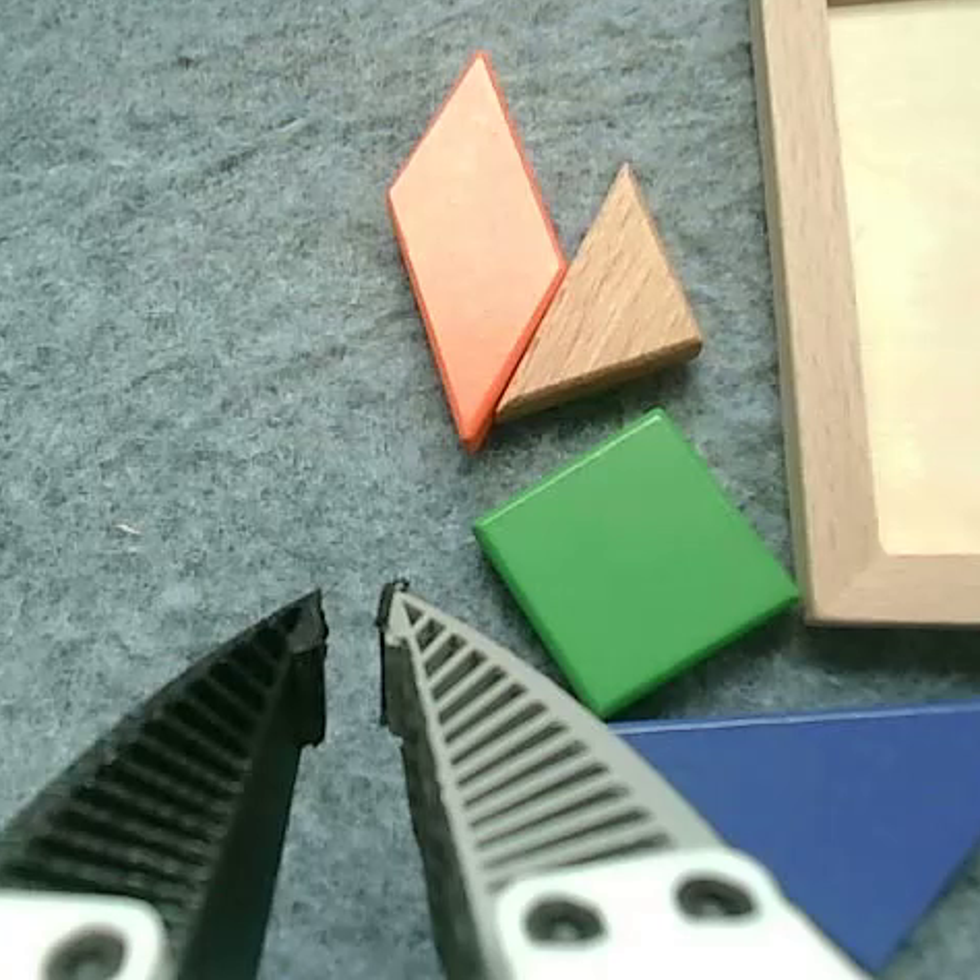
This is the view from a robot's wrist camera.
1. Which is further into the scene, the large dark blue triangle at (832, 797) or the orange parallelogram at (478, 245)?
The orange parallelogram.
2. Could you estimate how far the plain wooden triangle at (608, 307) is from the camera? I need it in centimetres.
About 15.0 centimetres.
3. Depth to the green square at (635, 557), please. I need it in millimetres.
About 140 millimetres.
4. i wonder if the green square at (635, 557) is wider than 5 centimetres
Nope.
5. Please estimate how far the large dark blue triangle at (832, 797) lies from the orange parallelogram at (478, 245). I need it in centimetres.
About 9.9 centimetres.
